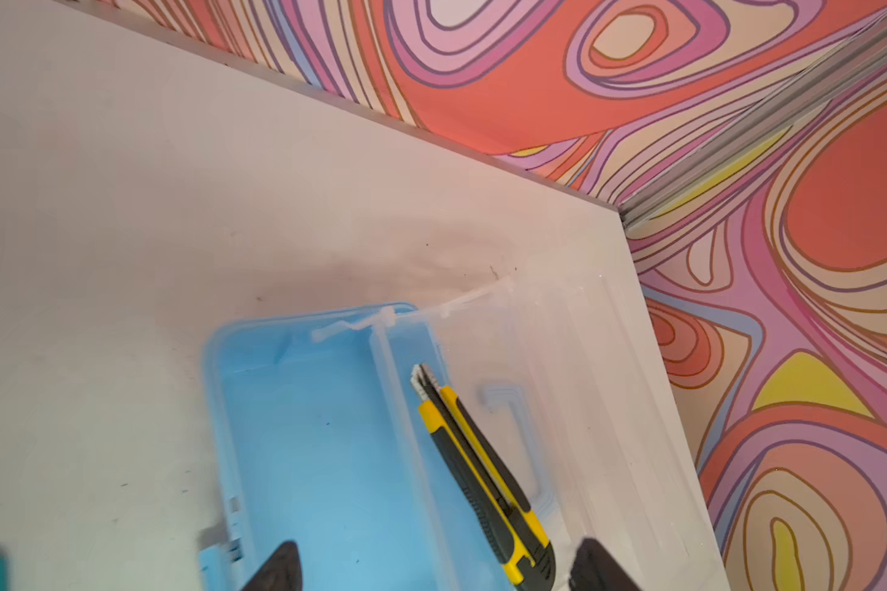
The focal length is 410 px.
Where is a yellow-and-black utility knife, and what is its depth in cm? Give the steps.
Position in the image: (513, 530)
Endpoints: (463, 492), (507, 469)
Size in the image = √((507 − 463)² + (492 − 469)²) = 50 px
True size ≈ 3.4 cm
Distance from the camera = focal length × true size / size in the image = 410 × 3.4 / 50 = 27.9 cm
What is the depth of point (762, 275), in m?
0.571
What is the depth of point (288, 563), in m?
0.087
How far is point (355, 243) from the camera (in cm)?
39.6
